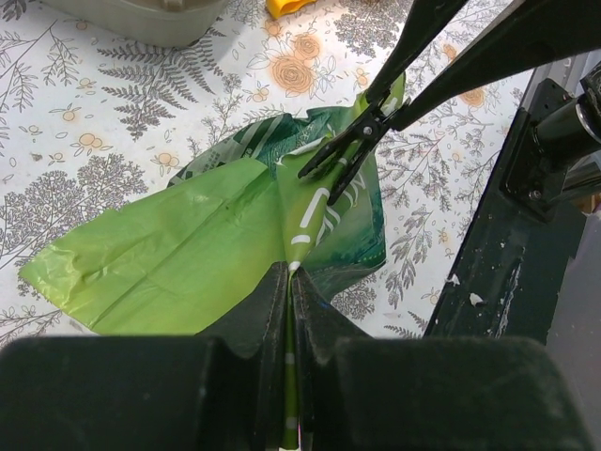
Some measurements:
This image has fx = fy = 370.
Judging from the image, how far is the green bag at pixel x=187, y=244 from the point at x=153, y=293 in metres? Return JSON.

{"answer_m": 0.025}

Judging from the image, how far is the point at x=562, y=208 from the point at x=571, y=368 in metres? Return JSON.

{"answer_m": 0.178}

Judging from the image, how far is the point at x=547, y=26 from the point at x=142, y=241 in metres? Return JSON.

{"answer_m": 0.156}

Judging from the image, how far is the point at x=495, y=37 from the point at x=175, y=377 in metres? Return JSON.

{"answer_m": 0.130}

As seen in the photo, which lies farther from the camera: the green bag at pixel x=187, y=244 or the point at x=495, y=37? Return JSON.

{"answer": "green bag at pixel x=187, y=244"}

How far from the camera would you say the point at x=547, y=26 is in metres? Return JSON.

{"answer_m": 0.097}

